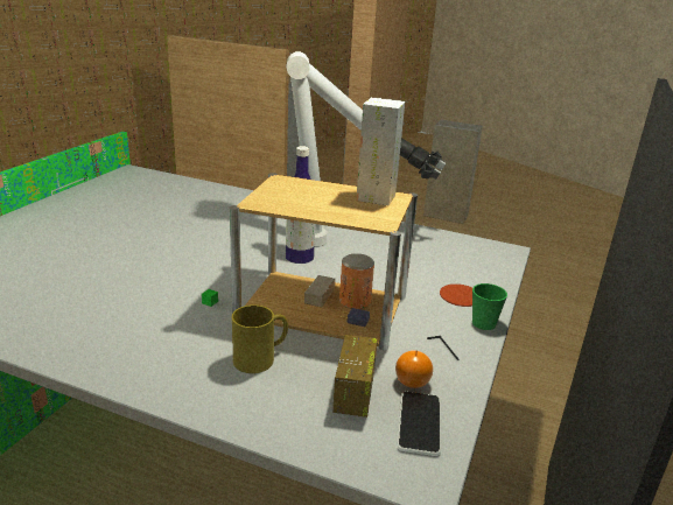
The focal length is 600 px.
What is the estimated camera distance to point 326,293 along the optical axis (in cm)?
138.0

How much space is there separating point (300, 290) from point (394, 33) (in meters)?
1.498

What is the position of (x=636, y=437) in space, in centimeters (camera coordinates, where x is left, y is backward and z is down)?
(-39.6, -79.2, 24.5)

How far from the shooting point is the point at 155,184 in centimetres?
202.9

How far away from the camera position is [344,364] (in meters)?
1.072

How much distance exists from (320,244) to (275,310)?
36.3 cm

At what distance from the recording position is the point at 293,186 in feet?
4.393

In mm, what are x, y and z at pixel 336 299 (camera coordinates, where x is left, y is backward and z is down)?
(0, -1409, 109)

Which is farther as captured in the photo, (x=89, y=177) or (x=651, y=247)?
(x=89, y=177)

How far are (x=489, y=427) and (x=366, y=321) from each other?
1.098 metres

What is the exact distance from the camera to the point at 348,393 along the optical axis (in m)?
1.049

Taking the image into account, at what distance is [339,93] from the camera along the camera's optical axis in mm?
1538

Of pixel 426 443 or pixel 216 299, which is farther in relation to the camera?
pixel 216 299

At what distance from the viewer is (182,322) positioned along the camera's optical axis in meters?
1.304

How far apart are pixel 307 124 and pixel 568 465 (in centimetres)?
106.1

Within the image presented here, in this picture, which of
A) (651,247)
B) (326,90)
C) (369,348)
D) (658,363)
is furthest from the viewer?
(326,90)

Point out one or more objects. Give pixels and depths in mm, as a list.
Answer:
- mug (254, 339): 1126 mm
- coaster (457, 294): 1466 mm
- box (355, 376): 1044 mm
- can (356, 281): 1336 mm

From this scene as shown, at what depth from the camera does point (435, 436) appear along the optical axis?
102.2 centimetres
